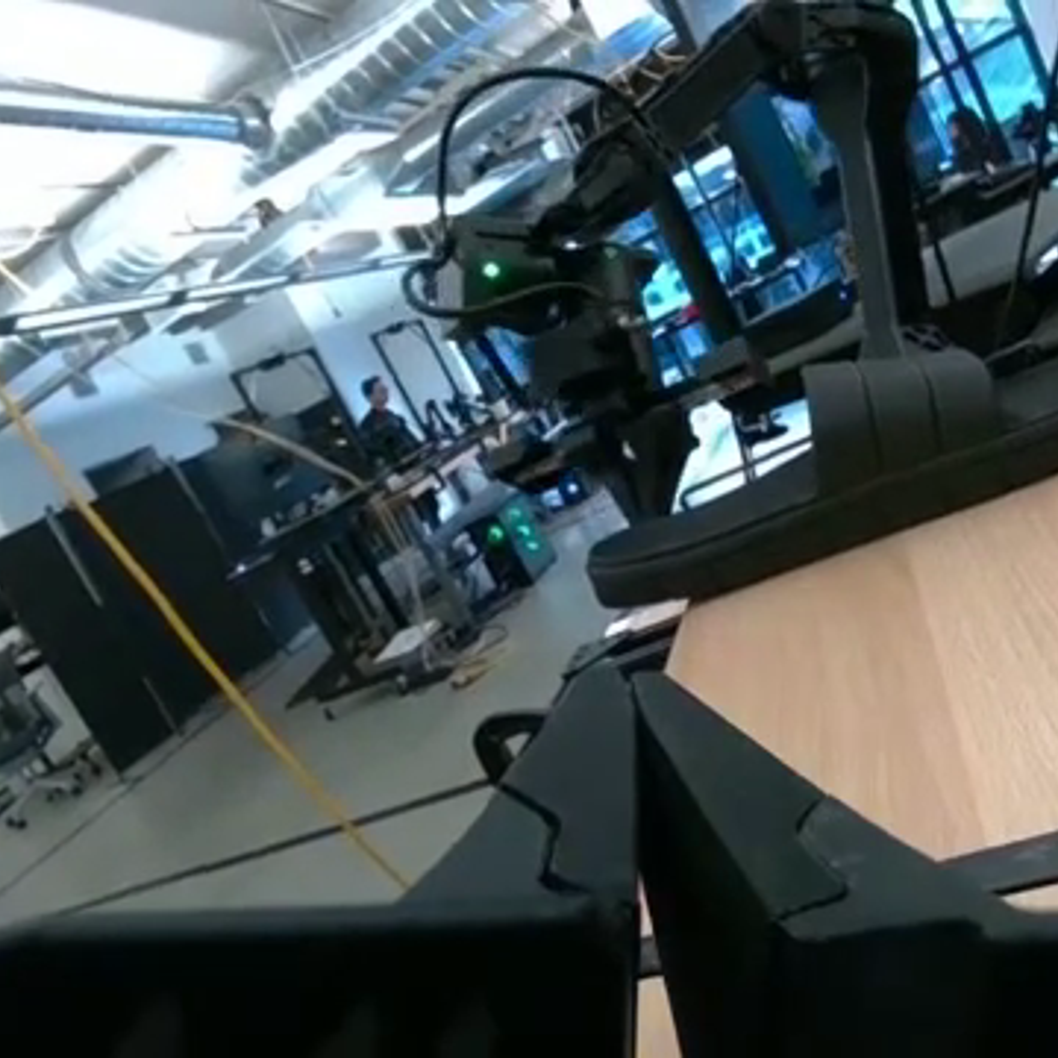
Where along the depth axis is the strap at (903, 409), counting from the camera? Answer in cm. Approximately 46.1 cm.
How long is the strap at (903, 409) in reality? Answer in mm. Best guess, 83 mm.
